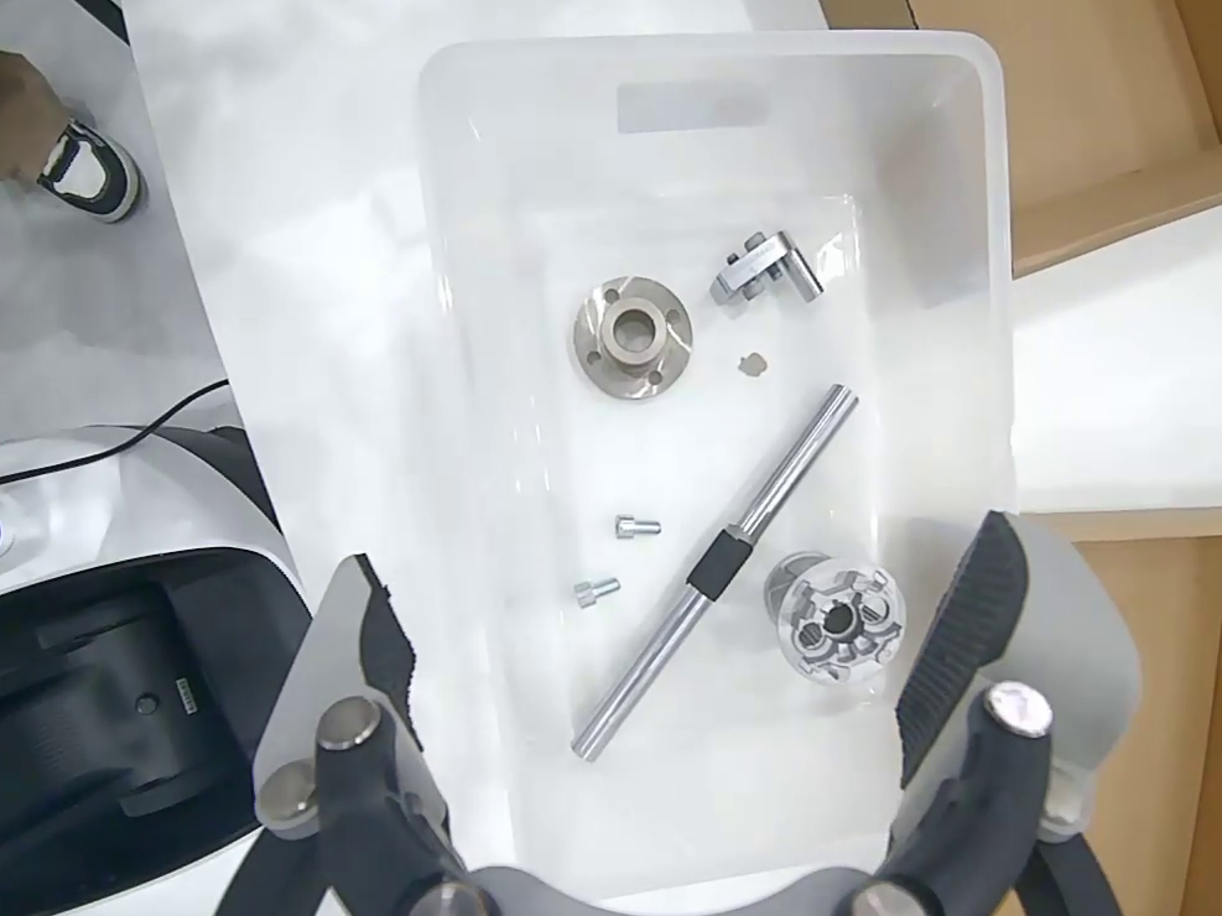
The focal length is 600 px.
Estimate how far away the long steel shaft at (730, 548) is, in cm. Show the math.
True size ~ 23.3 cm
Edges: (577, 754), (850, 390)
Size in pixels = sqrt((850 - 577)**2 + (754 - 390)**2) = 455 px
Distance = focal length * true size / size in pixels = 600 * 23.3 / 455 = 30.7 cm
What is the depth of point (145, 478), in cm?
51.9
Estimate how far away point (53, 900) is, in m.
0.51
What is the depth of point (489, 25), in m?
0.27
